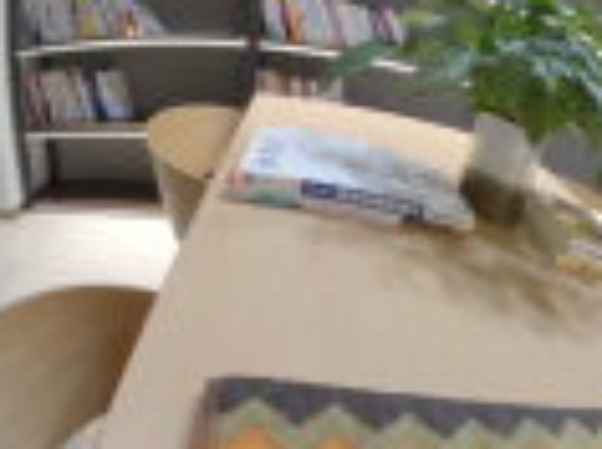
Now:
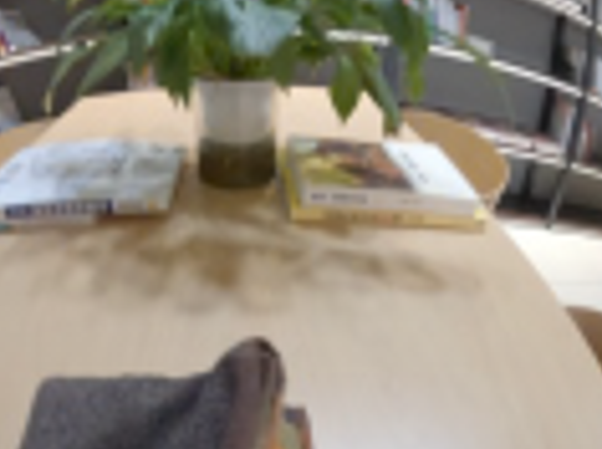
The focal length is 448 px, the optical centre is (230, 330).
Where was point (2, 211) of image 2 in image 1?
[297, 184]
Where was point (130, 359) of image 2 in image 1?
[520, 367]
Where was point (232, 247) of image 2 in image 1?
[532, 278]
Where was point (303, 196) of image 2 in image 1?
[569, 246]
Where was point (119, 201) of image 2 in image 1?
[432, 209]
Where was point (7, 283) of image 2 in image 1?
[339, 266]
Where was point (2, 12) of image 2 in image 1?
out of view
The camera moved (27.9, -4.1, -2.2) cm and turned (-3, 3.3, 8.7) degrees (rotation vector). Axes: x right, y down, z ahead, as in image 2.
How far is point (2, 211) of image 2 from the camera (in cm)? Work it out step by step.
Match in image 1: (297, 184)
Lens distortion: too large to triangulate
Depth by eye ≈ 45.1 cm
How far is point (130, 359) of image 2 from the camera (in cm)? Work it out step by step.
Match in image 1: (520, 367)
Lens distortion: too large to triangulate
Depth by eye ≈ 32.2 cm
